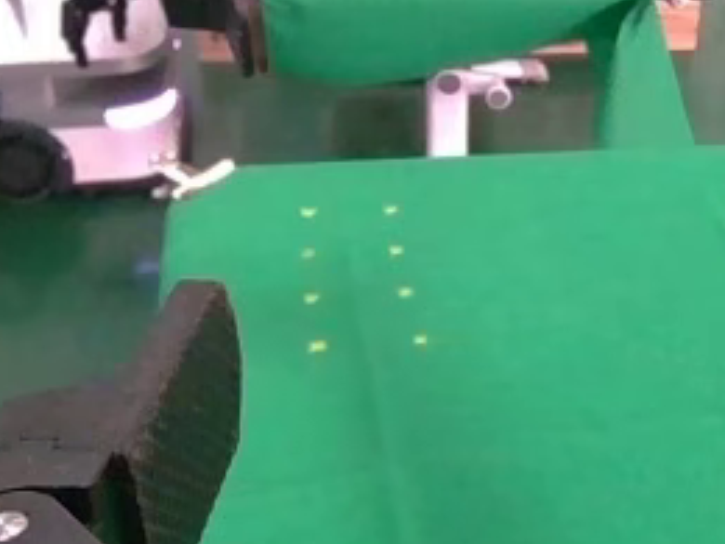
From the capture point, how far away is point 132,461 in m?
0.118

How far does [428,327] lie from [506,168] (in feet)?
0.756

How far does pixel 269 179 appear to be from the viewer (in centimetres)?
107.6

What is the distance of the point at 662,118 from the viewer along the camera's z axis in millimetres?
1410

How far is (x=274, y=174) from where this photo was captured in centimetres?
108.3

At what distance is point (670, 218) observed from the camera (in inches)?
38.07

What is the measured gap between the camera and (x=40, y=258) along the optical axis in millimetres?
2104

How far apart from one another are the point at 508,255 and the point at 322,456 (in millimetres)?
252

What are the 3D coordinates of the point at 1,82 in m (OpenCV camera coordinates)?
(-0.600, -0.323, 2.165)

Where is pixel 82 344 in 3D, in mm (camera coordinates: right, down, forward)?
(-408, 107, 1900)

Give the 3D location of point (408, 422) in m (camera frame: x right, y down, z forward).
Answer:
(0.033, 0.098, 0.801)

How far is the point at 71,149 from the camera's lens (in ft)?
7.302

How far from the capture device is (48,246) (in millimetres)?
2124

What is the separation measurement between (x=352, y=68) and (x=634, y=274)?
0.718 meters

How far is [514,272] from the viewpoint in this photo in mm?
929
